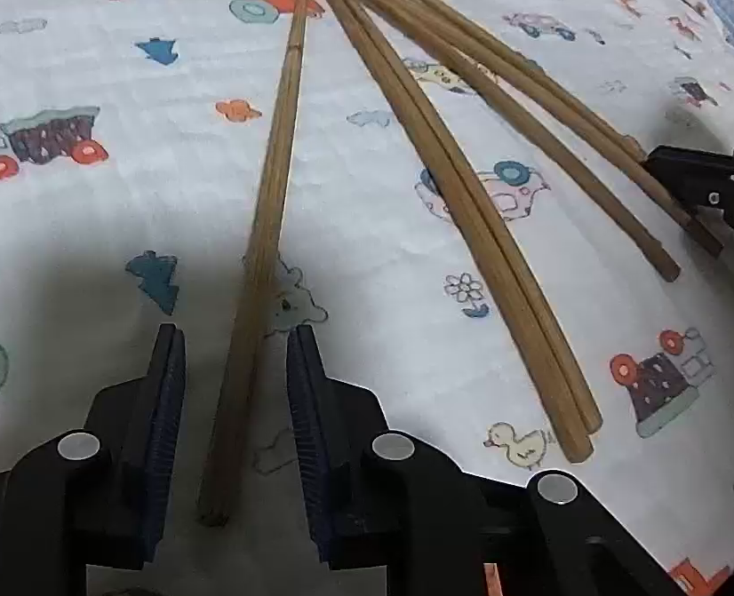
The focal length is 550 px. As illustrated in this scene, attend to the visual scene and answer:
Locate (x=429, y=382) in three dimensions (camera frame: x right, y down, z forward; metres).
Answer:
(0.017, 0.023, 0.146)

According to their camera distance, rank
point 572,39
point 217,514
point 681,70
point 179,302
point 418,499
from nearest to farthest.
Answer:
point 418,499 < point 217,514 < point 179,302 < point 572,39 < point 681,70

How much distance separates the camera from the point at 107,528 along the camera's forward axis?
0.062 metres

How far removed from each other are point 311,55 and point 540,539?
19.6 centimetres

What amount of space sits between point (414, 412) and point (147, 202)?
0.095 meters

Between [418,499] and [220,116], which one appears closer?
[418,499]

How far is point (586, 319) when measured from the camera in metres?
0.172

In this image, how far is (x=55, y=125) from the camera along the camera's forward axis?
150mm

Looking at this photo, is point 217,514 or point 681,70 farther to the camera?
point 681,70

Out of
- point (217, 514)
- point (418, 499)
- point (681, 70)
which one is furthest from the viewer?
point (681, 70)

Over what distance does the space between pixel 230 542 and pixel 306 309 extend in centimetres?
6.4

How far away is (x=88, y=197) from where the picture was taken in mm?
141

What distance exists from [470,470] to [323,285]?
0.065 meters

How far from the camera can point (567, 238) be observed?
0.622 ft

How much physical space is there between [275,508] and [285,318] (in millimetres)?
50

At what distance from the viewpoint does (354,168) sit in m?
0.179

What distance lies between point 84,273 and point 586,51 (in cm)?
29.3

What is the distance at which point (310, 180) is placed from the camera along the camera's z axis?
0.170 m

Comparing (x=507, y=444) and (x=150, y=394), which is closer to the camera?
(x=150, y=394)

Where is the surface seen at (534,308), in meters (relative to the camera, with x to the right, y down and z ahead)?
(0.052, 0.005, 0.164)

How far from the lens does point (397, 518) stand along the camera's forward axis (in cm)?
7.4

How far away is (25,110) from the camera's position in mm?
150

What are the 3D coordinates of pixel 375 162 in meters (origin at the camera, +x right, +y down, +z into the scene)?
(0.004, -0.045, 0.183)
